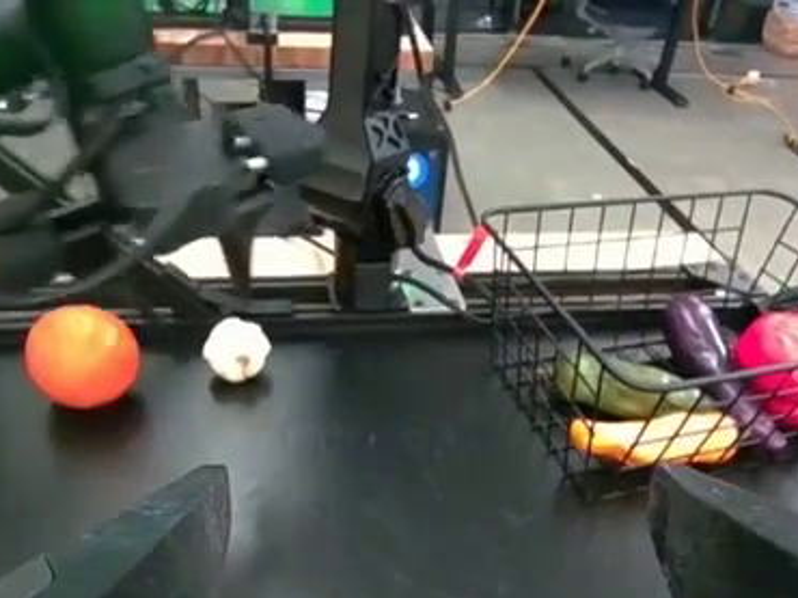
Q: What's the forward offset of the orange tomato from the fingertips along the tool axis?
A: About 35.9 cm, forward only.
